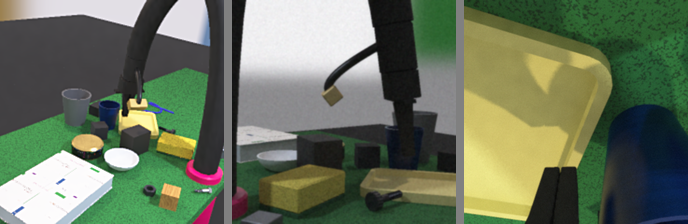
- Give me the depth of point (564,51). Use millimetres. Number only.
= 119
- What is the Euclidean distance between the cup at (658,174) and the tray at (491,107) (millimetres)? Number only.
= 103
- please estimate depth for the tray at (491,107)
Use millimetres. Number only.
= 155
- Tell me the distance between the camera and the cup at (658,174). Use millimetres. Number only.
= 103
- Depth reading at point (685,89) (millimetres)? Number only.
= 143
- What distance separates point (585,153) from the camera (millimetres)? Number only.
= 183
